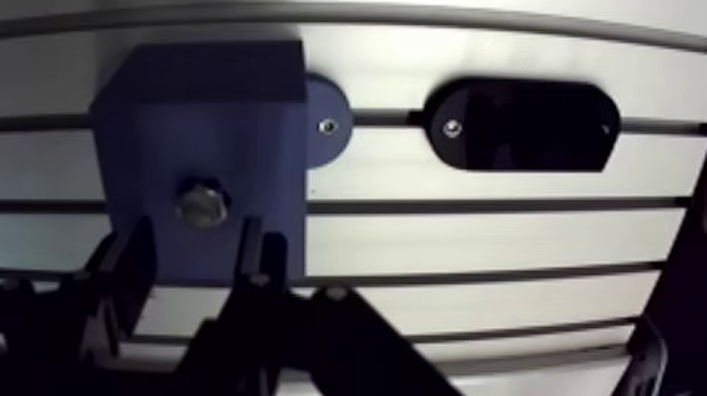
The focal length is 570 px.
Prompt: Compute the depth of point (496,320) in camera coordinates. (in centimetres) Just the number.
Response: 34.4

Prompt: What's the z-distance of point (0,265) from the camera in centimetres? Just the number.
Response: 28.8

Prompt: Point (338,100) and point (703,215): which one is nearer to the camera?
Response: point (338,100)

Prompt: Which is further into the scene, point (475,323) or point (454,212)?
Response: point (475,323)

